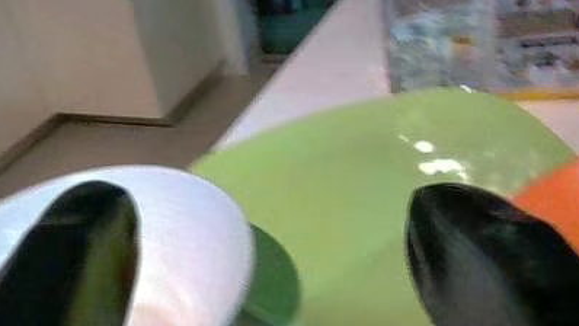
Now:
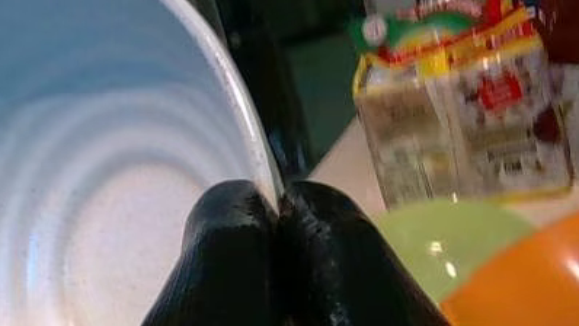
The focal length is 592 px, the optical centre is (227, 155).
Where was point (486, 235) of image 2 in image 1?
[503, 140]
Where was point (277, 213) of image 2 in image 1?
on the gripper
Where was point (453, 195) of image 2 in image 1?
[468, 86]
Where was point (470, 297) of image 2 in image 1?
hidden
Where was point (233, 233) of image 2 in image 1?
on the gripper
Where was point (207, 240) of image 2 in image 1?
on the gripper
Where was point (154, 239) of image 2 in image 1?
hidden
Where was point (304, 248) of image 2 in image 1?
on the gripper
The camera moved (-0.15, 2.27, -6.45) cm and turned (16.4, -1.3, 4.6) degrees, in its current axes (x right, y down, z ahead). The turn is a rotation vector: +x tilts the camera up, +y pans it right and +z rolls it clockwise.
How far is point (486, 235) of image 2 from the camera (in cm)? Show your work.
Same point in image 1: (503, 140)
Lens distortion: small
Without the rotation = (503, 140) rotated by (-16.4, 1.3, -4.6) degrees = (533, 290)
Shift in y = 290 - 235 = 55 px
Pixels from centre = 290 - 155 = 135 px
Depth = (focal length · move down - pixels from centre · move ahead) / shift = (592 · 2.27 - 135 · (-6.45)) / 55 = (1343.84 - (-870.75)) / 55 = 2214.59 / 55 = 40.3 cm
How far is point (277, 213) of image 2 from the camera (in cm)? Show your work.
Same point in image 1: it moves with the camera, so can't triangulate
Estimated depth ≈ 9.0 cm
